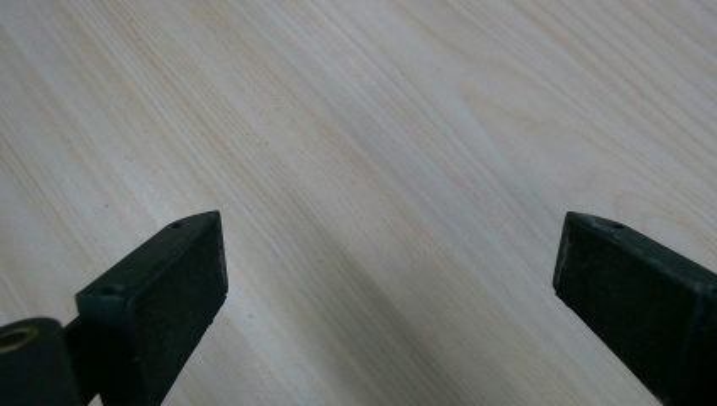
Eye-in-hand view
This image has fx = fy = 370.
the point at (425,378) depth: 0.135 m
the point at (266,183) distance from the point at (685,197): 0.171 m
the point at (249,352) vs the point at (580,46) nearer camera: The point at (249,352)
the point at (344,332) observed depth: 0.138 m
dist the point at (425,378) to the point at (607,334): 0.075 m
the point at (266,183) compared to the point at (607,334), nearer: The point at (607,334)
